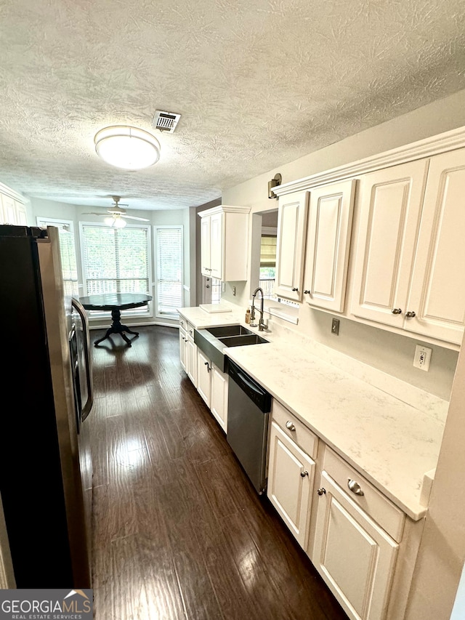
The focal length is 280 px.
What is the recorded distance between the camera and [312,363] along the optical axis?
2178mm

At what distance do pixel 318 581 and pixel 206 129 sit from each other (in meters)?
2.80

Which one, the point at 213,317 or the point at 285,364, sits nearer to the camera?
the point at 285,364

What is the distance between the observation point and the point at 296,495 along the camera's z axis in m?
1.57

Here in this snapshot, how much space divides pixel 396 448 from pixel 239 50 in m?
1.82

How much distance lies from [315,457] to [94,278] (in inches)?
230

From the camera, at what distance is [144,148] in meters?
2.02

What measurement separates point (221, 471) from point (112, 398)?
175 cm

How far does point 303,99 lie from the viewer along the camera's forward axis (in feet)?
4.83

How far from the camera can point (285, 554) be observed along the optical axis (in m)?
1.66

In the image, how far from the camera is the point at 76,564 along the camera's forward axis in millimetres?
1200

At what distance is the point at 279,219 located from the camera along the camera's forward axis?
7.32ft

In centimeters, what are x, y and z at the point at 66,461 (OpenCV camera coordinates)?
(-66, 61, 111)

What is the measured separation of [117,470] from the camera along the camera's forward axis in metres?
2.28

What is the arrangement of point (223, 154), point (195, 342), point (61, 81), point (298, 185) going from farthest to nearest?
point (195, 342), point (223, 154), point (298, 185), point (61, 81)

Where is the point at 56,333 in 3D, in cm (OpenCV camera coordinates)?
(-65, 9, 102)

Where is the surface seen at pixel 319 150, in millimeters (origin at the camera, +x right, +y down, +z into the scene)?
(677, -1246, 2170)

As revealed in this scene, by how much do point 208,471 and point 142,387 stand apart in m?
1.71

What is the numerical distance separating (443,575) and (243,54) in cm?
205

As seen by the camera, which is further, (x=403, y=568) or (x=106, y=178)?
(x=106, y=178)

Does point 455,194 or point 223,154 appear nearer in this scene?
point 455,194

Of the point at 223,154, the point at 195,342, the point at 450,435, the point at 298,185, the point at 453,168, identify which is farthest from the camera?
the point at 195,342

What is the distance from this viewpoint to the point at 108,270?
6090 millimetres
